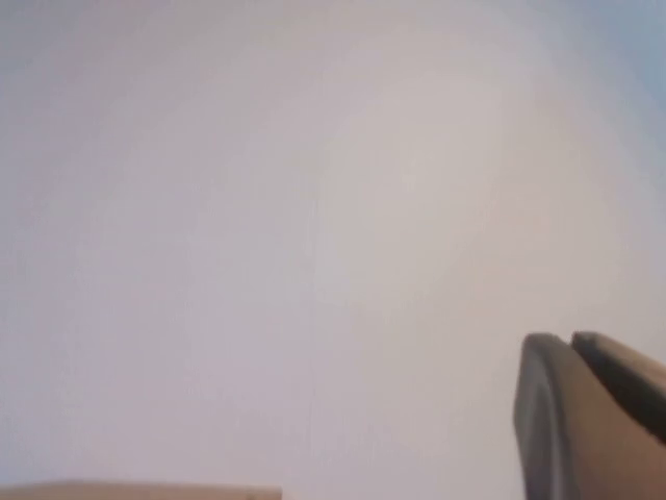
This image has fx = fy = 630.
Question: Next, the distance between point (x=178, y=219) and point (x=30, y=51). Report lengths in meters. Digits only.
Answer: 0.30

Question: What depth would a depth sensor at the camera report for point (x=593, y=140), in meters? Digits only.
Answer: 0.83

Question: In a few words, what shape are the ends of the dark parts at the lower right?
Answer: Rounded tips

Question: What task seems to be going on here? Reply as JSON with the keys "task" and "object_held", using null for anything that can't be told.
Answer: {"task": null, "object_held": null}

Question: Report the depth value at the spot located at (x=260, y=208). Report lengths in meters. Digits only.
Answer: 0.84

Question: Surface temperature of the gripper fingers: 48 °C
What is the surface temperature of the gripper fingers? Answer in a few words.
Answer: 48 °C

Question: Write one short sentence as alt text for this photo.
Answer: A blurry, mostly blank pale surface with dark gripper fingers at the lower right.

